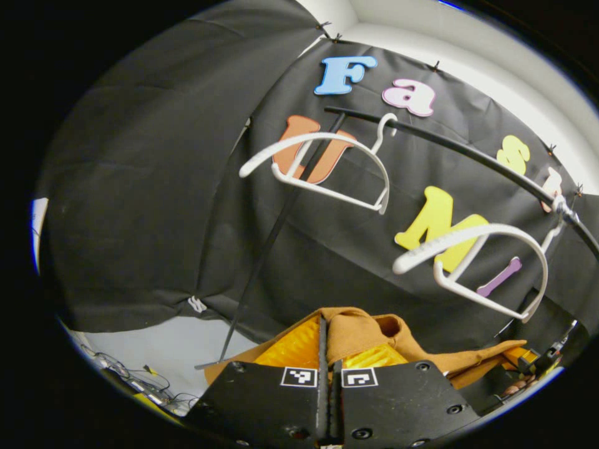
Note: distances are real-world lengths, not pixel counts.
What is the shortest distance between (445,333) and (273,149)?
105.8cm

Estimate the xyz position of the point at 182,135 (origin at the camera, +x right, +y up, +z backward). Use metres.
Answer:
(-0.460, 0.377, -0.590)

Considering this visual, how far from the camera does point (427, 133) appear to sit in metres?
0.218

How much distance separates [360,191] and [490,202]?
0.541 metres

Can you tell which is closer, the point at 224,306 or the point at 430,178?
the point at 430,178

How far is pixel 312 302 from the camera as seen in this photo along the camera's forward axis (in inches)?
33.64

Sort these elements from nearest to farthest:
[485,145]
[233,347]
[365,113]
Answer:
[365,113], [485,145], [233,347]

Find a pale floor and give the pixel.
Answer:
(165,349)

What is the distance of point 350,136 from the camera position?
0.691 meters

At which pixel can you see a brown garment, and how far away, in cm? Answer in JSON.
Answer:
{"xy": [364, 333], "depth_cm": 9.4}

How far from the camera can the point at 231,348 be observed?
0.941m

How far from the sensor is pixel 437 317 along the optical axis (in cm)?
63.8

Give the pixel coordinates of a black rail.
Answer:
(465, 156)

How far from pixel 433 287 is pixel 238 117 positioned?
1128mm

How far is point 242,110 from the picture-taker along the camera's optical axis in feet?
2.243

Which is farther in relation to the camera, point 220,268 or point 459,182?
point 220,268

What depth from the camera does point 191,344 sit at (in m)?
0.829

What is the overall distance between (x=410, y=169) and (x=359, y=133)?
254 mm

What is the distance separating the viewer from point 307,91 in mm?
711

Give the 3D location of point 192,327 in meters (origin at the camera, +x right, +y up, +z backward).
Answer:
(-0.698, -0.701, -0.951)
